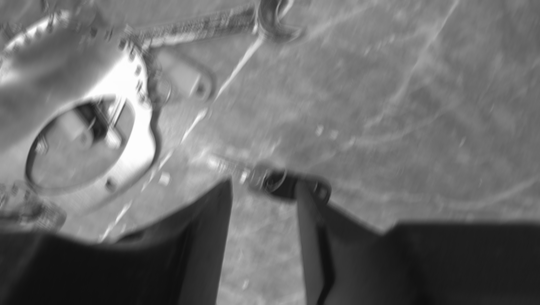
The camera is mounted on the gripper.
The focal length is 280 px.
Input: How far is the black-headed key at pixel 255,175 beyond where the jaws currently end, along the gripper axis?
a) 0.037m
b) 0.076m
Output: a
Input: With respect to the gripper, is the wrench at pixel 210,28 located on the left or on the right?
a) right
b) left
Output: b
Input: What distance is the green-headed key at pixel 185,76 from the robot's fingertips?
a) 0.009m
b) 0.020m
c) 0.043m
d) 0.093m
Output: d
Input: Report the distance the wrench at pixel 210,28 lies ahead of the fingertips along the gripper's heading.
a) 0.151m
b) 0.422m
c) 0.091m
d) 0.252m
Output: c
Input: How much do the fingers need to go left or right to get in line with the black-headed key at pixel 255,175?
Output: left: 0.009m
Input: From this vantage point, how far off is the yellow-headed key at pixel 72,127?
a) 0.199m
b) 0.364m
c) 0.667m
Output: a
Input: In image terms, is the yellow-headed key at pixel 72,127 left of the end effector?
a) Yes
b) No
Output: a
